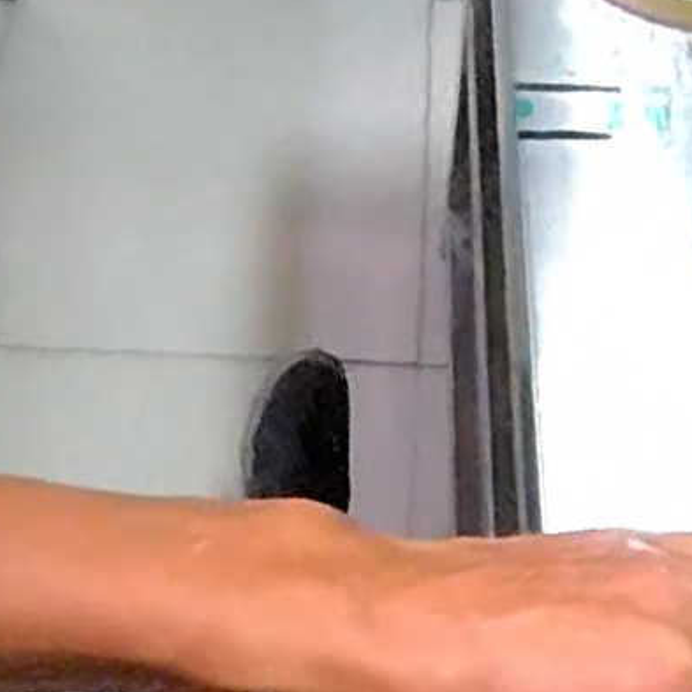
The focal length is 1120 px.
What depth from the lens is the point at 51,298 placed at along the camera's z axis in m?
1.544

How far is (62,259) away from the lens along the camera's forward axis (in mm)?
1573

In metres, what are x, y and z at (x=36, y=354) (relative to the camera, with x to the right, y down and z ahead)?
(-0.387, 0.011, 1.388)

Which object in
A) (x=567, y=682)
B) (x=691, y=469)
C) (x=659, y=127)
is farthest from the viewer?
(x=659, y=127)

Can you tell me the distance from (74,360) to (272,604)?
114.1 cm

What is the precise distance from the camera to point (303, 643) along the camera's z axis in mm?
294

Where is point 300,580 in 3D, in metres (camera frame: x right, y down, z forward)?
(-0.012, 0.063, 0.303)

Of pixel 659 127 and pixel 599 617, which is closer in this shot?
pixel 599 617

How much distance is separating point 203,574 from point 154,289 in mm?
1309

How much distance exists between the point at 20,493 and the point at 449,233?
101.2 cm

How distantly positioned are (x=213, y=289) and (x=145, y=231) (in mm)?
132

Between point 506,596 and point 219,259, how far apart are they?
1.343 meters

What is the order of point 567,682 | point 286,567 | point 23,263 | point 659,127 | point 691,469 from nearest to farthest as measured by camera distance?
point 567,682 < point 286,567 < point 691,469 < point 659,127 < point 23,263

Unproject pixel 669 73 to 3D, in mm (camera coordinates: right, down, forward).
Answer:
(138, -116, 478)

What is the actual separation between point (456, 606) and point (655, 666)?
2.10 inches

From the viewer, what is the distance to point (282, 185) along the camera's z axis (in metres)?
1.594

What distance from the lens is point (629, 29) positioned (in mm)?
492

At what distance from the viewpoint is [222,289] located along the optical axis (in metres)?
1.588

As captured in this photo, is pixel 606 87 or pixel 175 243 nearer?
pixel 606 87

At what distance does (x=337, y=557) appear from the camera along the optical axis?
30.9 cm

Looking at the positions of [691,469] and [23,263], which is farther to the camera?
[23,263]

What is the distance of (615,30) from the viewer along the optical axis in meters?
0.490

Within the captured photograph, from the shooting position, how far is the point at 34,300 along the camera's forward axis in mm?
1535
